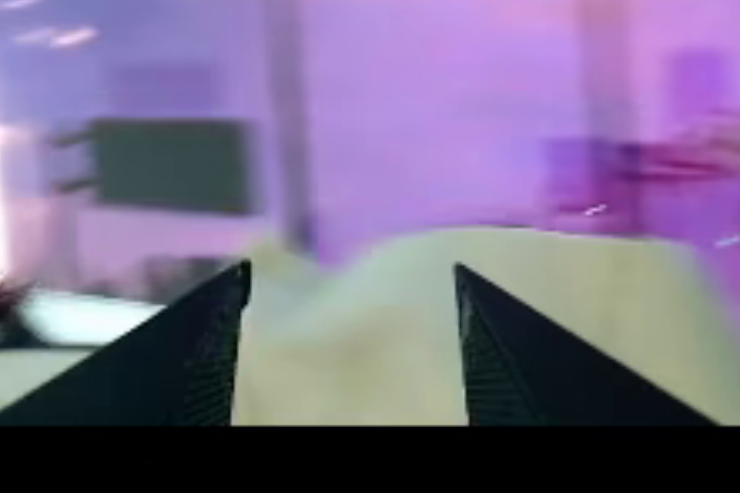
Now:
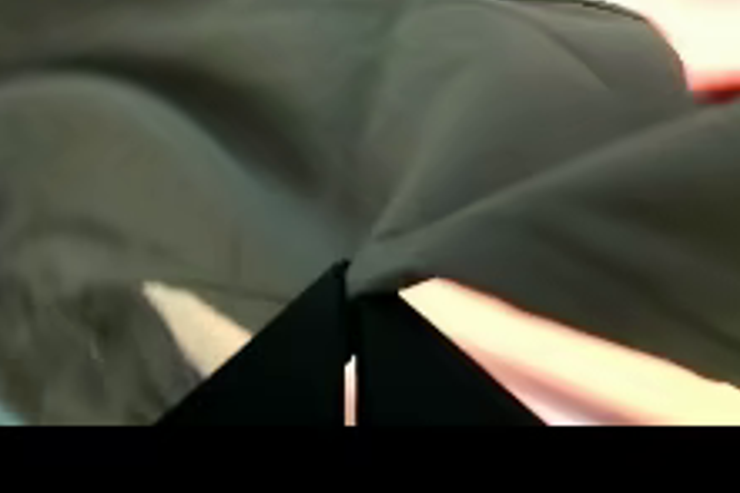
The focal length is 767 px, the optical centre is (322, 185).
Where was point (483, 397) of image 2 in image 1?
on the gripper
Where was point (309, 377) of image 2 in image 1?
on the gripper
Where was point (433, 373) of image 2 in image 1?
on the gripper
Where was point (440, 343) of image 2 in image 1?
on the gripper
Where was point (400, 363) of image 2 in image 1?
on the gripper
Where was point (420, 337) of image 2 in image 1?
on the gripper
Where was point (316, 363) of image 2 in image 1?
on the gripper
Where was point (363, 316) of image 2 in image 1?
on the gripper
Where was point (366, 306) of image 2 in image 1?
on the gripper
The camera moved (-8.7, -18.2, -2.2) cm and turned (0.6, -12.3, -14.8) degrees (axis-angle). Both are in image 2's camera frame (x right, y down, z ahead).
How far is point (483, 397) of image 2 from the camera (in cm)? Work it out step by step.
Match in image 1: it moves with the camera, so can't triangulate
Estimated depth: about 10.7 cm
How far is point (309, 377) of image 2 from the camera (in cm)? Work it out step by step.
Match in image 1: it moves with the camera, so can't triangulate
Estimated depth: about 11.3 cm
